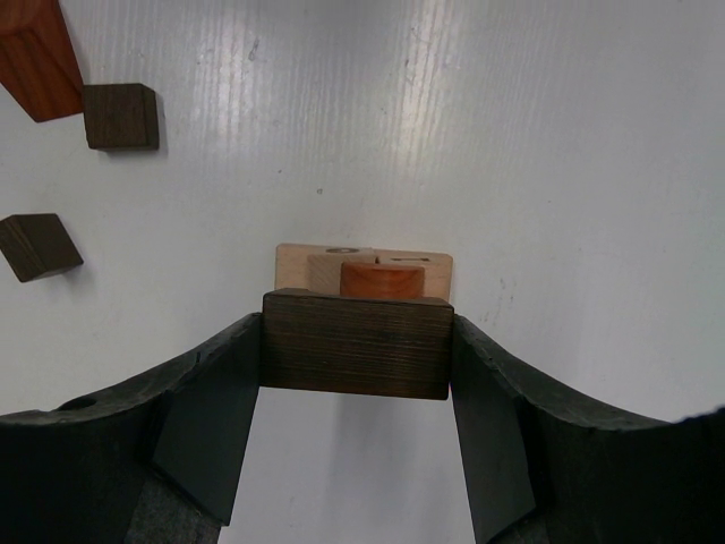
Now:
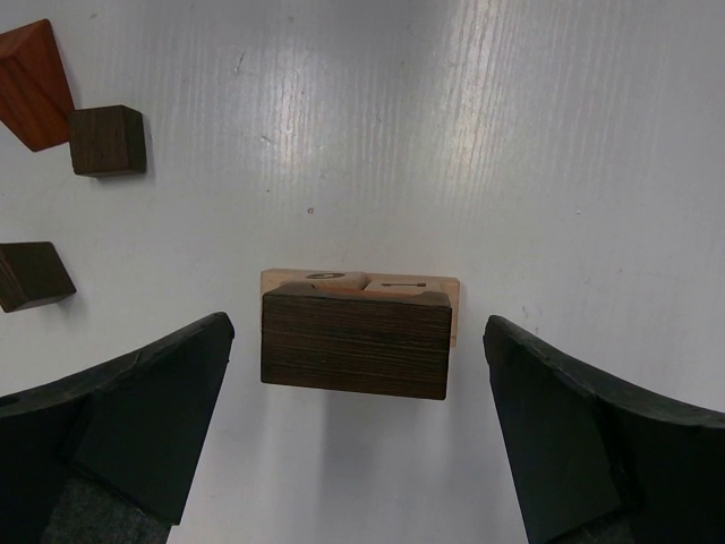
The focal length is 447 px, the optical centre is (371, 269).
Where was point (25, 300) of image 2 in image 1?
[42, 271]
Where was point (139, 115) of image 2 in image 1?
[153, 93]
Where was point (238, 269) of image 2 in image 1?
[250, 243]
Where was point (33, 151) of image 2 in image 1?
[36, 121]
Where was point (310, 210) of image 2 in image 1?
[319, 190]
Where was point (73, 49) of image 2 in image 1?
[81, 21]
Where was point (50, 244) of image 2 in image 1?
[55, 215]
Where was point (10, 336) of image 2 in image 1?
[11, 306]
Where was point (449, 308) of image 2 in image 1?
moved
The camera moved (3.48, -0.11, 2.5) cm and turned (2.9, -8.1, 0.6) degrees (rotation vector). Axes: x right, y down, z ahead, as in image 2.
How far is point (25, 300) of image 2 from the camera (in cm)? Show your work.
In image 1: (42, 271)
Lens distortion: small
Without the rotation = (42, 271) rotated by (-2.9, 8.1, -0.6) degrees = (131, 295)
Shift in x = 131 − 25 = 106 px
Pixels from centre = 131 − 371 = -240 px
Depth = (focal length × move right − pixels from centre × move ahead) / shift = (447 × 3.48 − (-240) × 2.5) / 106 = (1555.56 − (-600)) / 106 = 2155.56 / 106 = 20.3 cm
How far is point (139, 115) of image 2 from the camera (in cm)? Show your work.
In image 1: (153, 93)
Lens distortion: small
Without the rotation = (153, 93) rotated by (-2.9, 8.1, -0.6) degrees = (228, 129)
Shift in x = 228 − 139 = 89 px
Pixels from centre = 228 − 371 = -143 px
Depth = (focal length × move right − pixels from centre × move ahead) / shift = (447 × 3.48 − (-143) × 2.5) / 89 = (1555.56 − (-357.5)) / 89 = 1913.06 / 89 = 21.5 cm
